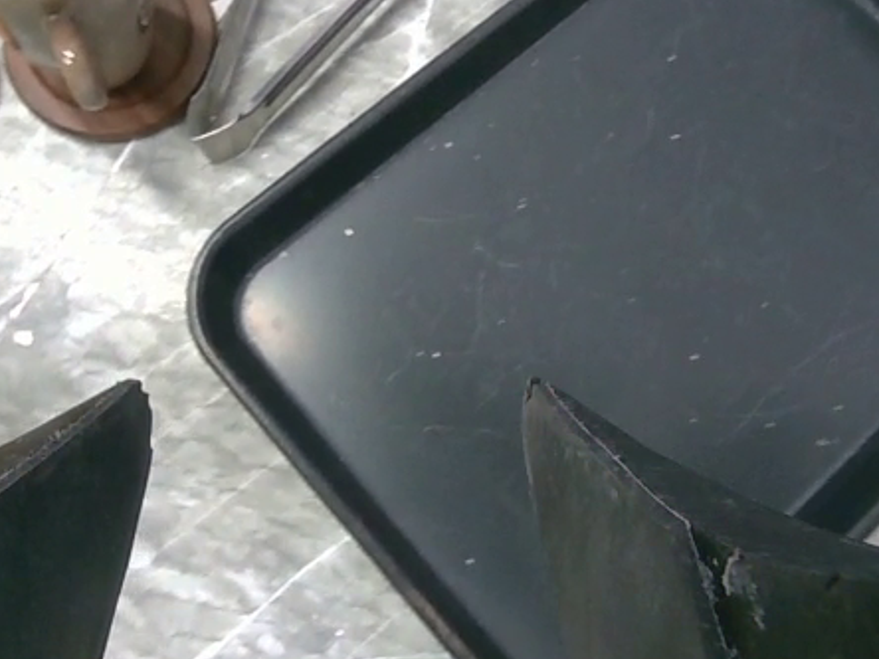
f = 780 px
**Question:** If a curtain were drawn across the photo starting from the left edge, would the black tray located at (x=680, y=194) be hidden before the centre is?
[A] no [B] yes
**Answer:** A

**Question:** To move the black tray located at (x=680, y=194) farther from the middle of the picture, which way would it have to go, left or right?
[A] right [B] left
**Answer:** A

